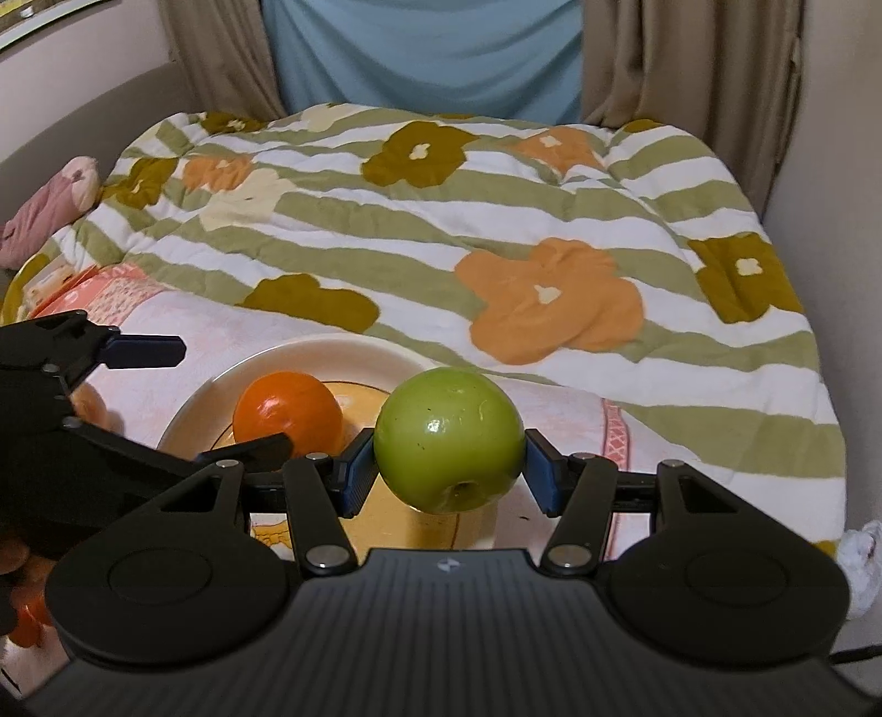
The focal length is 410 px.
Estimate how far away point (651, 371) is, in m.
0.469
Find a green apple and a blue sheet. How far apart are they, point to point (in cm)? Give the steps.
Green apple: at (448, 437), depth ≈ 11.5 cm
Blue sheet: at (494, 58), depth ≈ 109.9 cm
Offset across the image ≈ 94.6 cm
Depth offset = 109.9 − 11.5 = 98.4 cm
Total distance = √(offset across the image² + depth offset²) = √(94.6² + 98.4²) = 136.5 cm
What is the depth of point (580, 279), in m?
0.572
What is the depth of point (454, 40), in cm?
108.6
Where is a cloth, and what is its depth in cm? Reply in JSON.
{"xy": [215, 38], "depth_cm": 104.6}
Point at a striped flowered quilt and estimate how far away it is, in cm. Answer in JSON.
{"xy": [613, 265], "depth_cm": 57.9}
